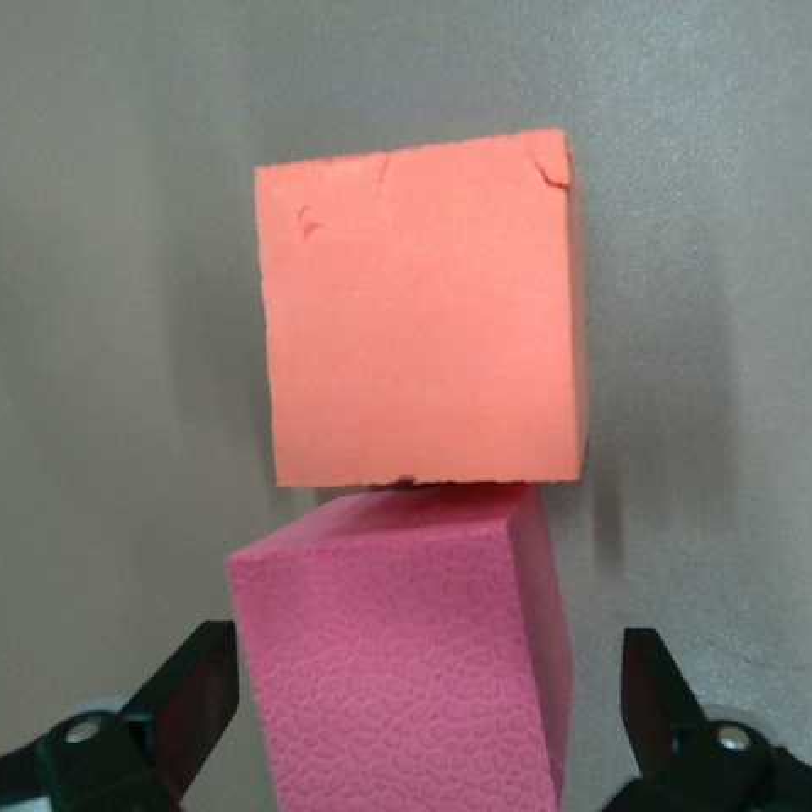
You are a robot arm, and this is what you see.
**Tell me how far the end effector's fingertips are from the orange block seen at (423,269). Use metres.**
Around 0.099 m.

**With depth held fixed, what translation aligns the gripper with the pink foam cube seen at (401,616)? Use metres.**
0.003 m left, 0.025 m up.

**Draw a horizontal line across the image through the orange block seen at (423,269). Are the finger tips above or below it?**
Below.

